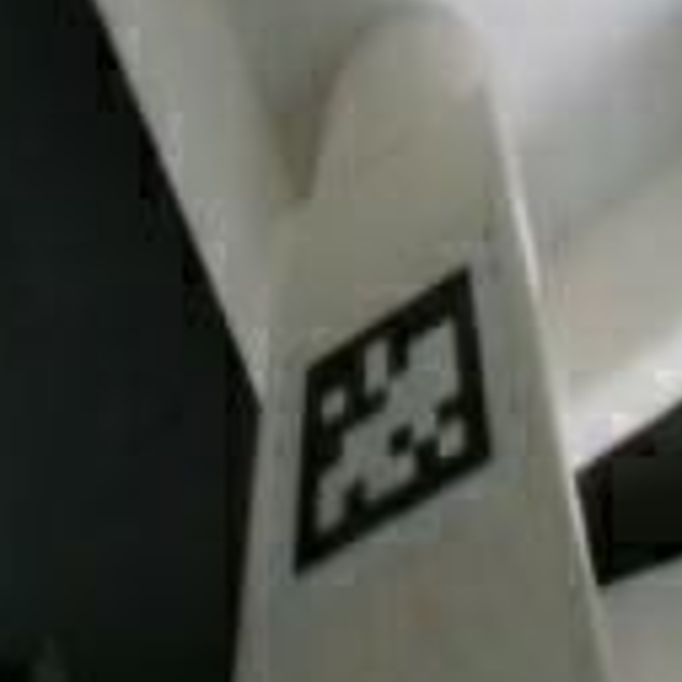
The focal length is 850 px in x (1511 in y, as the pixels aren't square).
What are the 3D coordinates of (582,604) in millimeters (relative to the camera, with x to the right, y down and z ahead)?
(18, 11, 65)

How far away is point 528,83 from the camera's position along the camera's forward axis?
0.143 meters

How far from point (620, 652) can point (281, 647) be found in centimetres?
11.1

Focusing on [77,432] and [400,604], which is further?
[77,432]

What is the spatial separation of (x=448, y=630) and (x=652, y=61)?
9.3 centimetres

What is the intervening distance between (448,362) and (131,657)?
0.120m

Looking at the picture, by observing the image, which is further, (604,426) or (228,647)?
(228,647)

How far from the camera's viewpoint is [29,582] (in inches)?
7.12

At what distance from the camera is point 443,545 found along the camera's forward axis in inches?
2.92

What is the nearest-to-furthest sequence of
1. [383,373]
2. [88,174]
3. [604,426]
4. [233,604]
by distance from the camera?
[383,373] < [604,426] < [88,174] < [233,604]

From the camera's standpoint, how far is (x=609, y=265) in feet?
0.467

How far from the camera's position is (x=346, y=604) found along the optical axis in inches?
2.99

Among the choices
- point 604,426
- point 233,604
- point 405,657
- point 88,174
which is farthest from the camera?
point 233,604

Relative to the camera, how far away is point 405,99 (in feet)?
0.422

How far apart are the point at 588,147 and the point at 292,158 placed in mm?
52

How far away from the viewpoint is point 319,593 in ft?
0.257

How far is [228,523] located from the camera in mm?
174

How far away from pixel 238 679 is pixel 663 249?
0.292ft

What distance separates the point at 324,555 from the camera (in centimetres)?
8.1

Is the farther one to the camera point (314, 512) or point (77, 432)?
point (77, 432)

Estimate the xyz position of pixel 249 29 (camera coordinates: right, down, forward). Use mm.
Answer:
(-15, -29, 142)

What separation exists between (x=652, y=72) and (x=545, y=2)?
0.020m

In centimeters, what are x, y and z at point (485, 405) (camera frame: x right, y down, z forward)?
(1.4, 0.3, 8.1)
